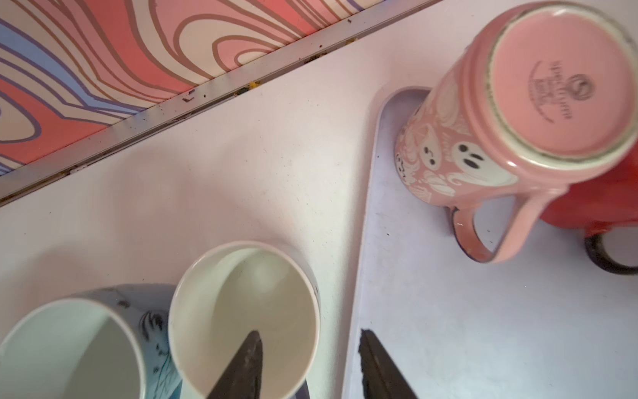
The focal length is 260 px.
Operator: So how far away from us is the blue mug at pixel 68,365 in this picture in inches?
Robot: From the viewpoint of this photo, the blue mug at pixel 68,365 is 6 inches away.
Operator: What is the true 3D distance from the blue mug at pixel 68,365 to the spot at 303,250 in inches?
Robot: From the blue mug at pixel 68,365 to the spot at 303,250 it is 7 inches.
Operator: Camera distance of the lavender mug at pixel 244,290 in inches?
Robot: From where the picture was taken, the lavender mug at pixel 244,290 is about 9 inches away.
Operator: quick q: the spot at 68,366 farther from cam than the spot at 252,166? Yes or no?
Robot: No
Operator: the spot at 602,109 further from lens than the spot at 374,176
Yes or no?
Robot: No
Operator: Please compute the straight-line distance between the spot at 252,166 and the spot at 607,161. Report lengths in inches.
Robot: Taking depth into account, the spot at 252,166 and the spot at 607,161 are 9 inches apart.
